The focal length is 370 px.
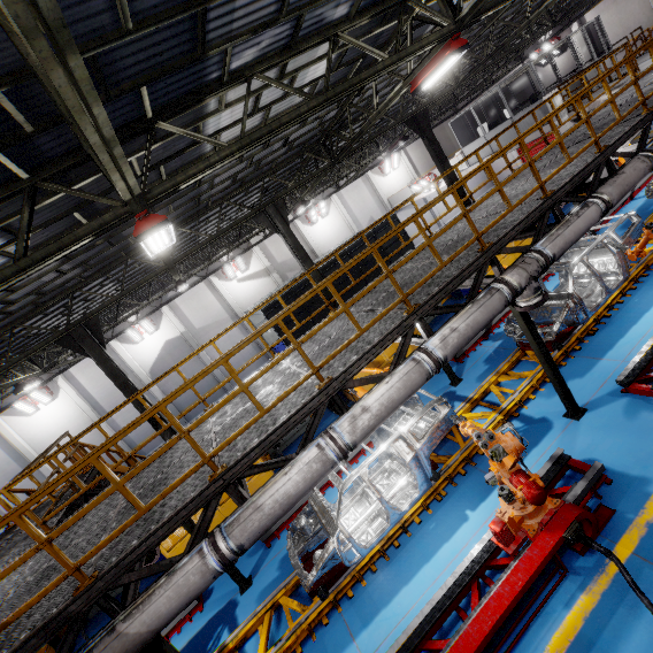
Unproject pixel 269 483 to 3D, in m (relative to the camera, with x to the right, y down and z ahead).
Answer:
(-0.80, 2.21, 5.27)

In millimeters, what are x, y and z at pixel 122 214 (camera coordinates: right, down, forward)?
(-3144, -1738, 5735)

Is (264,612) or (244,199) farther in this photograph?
(244,199)

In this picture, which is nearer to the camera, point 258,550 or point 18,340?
point 258,550

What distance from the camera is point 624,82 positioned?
47.7 feet

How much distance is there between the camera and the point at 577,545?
563cm

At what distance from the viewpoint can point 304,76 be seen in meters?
8.15

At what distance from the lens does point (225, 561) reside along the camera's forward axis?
484cm

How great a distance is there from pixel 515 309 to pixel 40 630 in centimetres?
864

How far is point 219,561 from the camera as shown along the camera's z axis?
4863 millimetres

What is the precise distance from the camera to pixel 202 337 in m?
27.9

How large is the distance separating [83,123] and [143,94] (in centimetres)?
267

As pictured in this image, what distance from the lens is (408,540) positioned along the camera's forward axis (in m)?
7.70

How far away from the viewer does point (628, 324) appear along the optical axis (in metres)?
9.06

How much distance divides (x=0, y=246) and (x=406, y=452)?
864 centimetres

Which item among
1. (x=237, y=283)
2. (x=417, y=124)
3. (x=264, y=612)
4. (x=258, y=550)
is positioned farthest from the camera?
(x=237, y=283)

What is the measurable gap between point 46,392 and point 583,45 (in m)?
42.7

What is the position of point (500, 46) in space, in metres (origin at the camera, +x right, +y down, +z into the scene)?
(6.95, -11.18, 14.22)

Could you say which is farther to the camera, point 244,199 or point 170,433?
point 244,199

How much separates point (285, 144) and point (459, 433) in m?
10.3

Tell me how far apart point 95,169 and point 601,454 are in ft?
34.1

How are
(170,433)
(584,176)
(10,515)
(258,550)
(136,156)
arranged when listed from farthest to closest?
(170,433), (258,550), (584,176), (136,156), (10,515)

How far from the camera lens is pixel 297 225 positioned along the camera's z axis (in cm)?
2976
